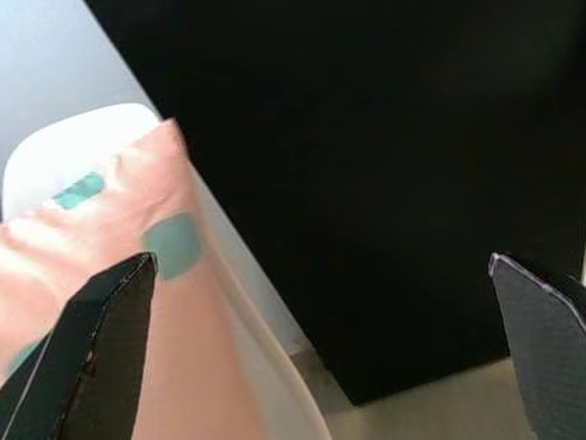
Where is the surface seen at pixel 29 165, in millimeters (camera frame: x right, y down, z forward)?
(-283, -59, 601)

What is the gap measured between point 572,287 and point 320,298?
2.670ft

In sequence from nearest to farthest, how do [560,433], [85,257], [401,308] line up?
[560,433] < [85,257] < [401,308]

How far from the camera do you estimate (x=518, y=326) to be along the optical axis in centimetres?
10.7

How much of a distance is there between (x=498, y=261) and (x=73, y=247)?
301mm

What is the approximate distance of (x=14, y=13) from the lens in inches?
27.16

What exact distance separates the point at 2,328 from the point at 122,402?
0.901 ft

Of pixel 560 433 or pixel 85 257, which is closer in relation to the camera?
pixel 560 433

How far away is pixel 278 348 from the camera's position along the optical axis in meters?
0.497

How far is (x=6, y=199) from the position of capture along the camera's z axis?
2.021 ft

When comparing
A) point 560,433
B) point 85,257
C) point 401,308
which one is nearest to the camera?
point 560,433

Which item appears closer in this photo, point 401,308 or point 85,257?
point 85,257

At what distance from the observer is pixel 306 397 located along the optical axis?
515 mm

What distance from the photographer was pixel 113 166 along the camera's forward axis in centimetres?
39.1

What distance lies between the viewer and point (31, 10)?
68.7 centimetres

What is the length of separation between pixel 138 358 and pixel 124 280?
1.4 cm

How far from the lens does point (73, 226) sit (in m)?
0.365

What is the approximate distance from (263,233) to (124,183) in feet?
1.456

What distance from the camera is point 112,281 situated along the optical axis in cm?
10.0

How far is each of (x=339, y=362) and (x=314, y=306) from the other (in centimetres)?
15.0

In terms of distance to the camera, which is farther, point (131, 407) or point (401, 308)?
point (401, 308)

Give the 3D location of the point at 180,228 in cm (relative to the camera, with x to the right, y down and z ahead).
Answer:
(-7.5, 0.5, 37.9)

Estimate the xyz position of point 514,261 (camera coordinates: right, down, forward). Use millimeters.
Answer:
(42, 8, 108)
